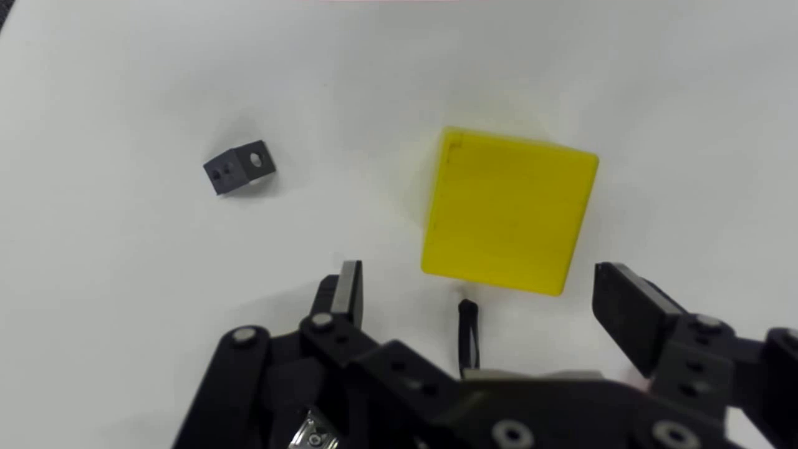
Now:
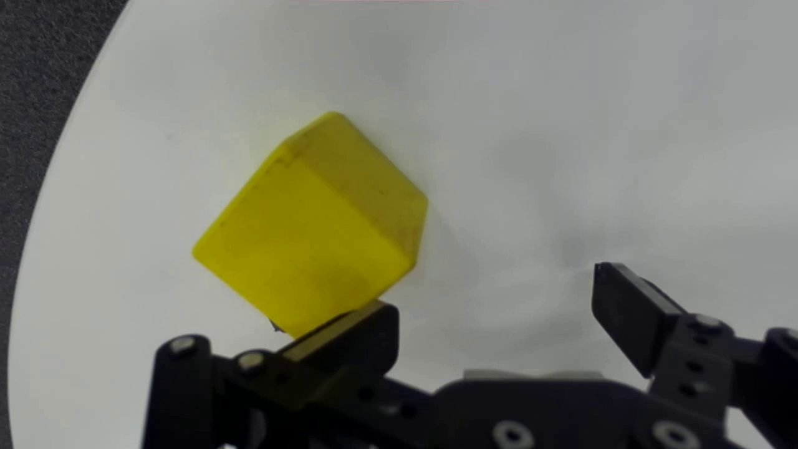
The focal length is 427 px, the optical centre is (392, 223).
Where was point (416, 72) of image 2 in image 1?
out of view
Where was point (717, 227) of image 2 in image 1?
[621, 54]
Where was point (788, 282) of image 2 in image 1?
[690, 107]
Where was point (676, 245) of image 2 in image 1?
[589, 74]
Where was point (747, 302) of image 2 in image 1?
[658, 131]
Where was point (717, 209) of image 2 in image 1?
[619, 35]
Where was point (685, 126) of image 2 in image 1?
out of view
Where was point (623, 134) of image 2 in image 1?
out of view
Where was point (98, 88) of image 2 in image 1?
out of view
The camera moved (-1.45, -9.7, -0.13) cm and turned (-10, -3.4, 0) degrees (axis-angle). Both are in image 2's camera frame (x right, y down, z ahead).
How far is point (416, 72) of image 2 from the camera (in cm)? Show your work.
In image 1: out of view, so can't triangulate
Estimated depth ≈ 14.5 cm
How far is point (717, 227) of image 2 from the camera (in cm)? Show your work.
In image 1: (621, 54)
Lens distortion: small
Without the rotation = (621, 54) rotated by (10, 3.4, 0) degrees = (679, -48)
Disparity in y = -48 - 227 = -275 px
Pixels from centre = -48 - 223 = -271 px
Depth = (focal length × move down - pixels from centre × move ahead) / disparity = (427 × (-9.7) - (-271) × (-0.13)) / (-275) = (-4141.9 - 35.23) / (-275) = -4177.13 / (-275) = 15.2 cm
